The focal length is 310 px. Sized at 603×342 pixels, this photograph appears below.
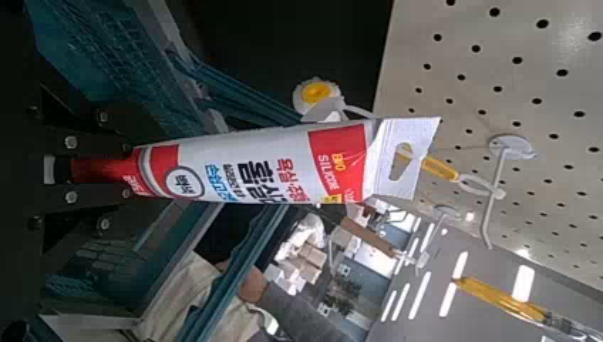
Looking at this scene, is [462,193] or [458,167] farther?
[462,193]

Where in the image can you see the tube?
(265,164)

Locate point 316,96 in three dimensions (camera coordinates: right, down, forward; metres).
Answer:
(0.011, -0.069, 0.270)

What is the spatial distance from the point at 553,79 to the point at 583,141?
0.223 ft

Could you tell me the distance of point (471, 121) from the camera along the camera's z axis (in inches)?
11.24

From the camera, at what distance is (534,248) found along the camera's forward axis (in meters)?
0.405

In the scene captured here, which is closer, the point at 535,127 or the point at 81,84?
the point at 535,127

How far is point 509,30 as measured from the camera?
20.6 centimetres

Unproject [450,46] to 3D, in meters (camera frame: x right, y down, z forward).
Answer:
(0.113, -0.099, 0.237)

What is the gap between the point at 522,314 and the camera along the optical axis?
362 millimetres

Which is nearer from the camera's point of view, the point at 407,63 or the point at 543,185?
the point at 407,63

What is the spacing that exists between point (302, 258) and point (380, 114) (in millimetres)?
1237

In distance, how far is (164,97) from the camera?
290mm

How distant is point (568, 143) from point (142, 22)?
0.333 meters

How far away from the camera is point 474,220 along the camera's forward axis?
0.423m

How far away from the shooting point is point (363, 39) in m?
0.287

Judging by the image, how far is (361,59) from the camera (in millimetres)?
308

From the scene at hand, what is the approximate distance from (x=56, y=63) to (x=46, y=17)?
3.9 centimetres
